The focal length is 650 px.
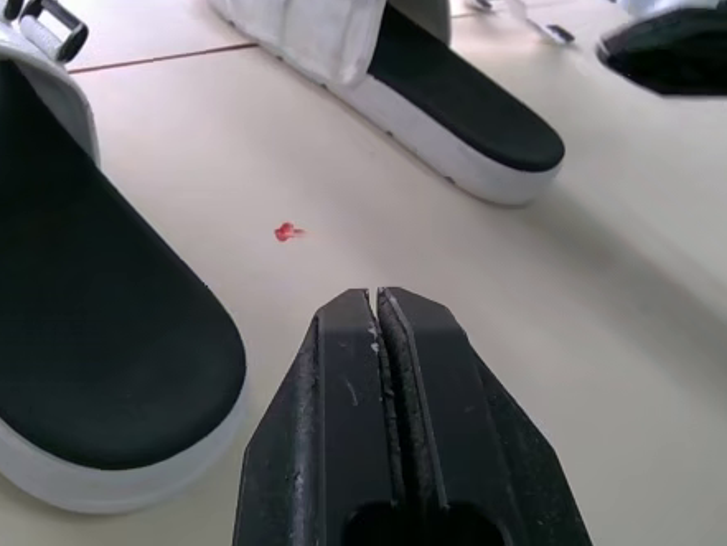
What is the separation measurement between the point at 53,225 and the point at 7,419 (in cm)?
7.0

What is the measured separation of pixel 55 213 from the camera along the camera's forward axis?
20.0 cm

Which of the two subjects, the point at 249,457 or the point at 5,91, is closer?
the point at 249,457

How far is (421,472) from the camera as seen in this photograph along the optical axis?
0.203 feet

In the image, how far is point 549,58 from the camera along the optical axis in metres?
0.53

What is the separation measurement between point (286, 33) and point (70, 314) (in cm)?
22.7

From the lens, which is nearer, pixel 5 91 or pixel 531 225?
pixel 5 91

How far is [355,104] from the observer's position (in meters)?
0.35

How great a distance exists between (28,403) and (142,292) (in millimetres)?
50

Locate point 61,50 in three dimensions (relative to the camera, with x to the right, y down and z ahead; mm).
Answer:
(-98, -72, 202)

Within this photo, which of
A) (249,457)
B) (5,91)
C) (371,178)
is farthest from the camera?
(371,178)

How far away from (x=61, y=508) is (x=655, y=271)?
313mm

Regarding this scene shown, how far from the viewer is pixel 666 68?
0.25m

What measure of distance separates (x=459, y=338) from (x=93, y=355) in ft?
0.42

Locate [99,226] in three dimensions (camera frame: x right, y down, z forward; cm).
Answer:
(-8.6, -1.5, 20.4)

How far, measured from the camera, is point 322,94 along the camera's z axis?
355 mm

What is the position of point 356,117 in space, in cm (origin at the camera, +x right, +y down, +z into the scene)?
(-0.4, -8.4, 35.2)

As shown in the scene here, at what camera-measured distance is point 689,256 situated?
0.39 metres

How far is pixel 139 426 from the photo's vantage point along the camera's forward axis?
0.16m

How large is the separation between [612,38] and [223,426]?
0.21 metres

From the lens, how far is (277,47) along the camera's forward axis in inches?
13.95

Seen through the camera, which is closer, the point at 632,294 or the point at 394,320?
the point at 394,320

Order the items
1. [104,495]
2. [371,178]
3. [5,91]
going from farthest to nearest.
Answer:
[371,178] > [5,91] > [104,495]
